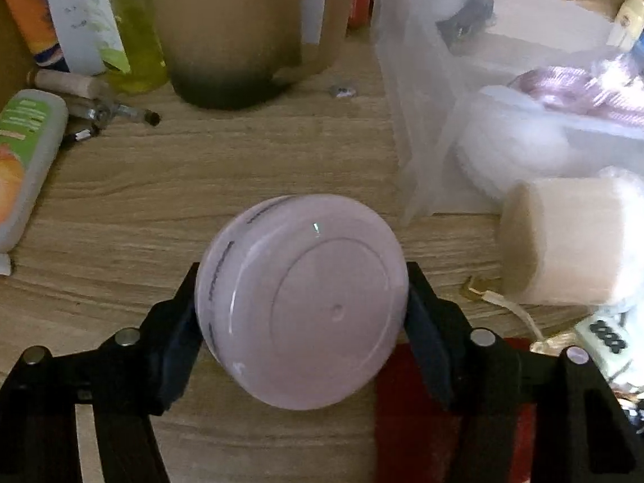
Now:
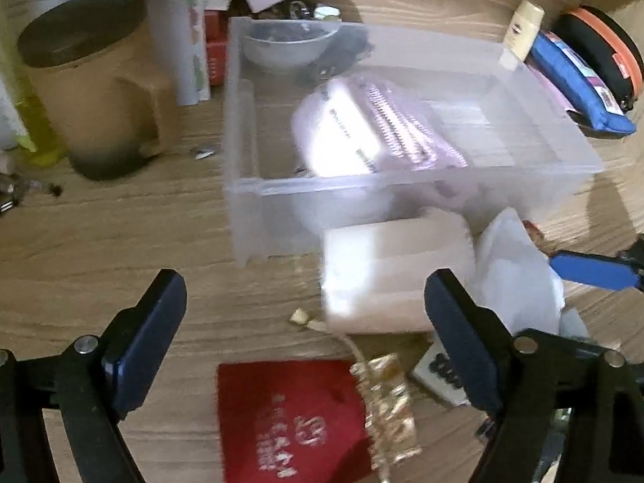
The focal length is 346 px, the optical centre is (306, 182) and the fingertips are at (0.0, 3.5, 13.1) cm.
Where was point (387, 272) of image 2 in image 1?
[599, 232]
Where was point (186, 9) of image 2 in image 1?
out of view
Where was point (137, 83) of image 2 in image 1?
out of view
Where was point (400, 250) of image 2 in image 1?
[607, 207]
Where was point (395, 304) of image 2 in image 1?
[602, 270]
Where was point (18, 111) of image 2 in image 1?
[115, 21]
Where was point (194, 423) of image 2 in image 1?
[336, 423]
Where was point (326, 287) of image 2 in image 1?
[540, 242]
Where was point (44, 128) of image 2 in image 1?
[143, 48]
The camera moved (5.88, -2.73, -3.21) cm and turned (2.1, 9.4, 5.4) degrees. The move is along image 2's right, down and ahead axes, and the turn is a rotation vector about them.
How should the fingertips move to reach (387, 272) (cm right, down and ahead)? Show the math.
In image 1: (599, 232)
Lens distortion: too large to triangulate
Depth by eye ≈ 14.1 cm
Right of the camera ≈ 3.5 cm
Down from the camera ≈ 3.8 cm
From the fingertips = (right, down, depth) − fingertips = (3.5, 3.8, 14.1) − (0.0, 3.5, 13.1) = (3.5, 0.3, 1.0) cm
Between the fingers? maybe
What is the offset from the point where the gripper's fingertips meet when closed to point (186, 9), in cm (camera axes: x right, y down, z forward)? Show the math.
In image 1: out of view, so can't triangulate
Depth by eye ≈ 21.6 cm
Right of the camera ≈ -8.6 cm
Down from the camera ≈ -12.4 cm
From the fingertips = (right, down, depth) − fingertips = (-8.6, -12.4, 21.6) − (0.0, 3.5, 13.1) = (-8.6, -15.9, 8.5) cm
Between the fingers? no
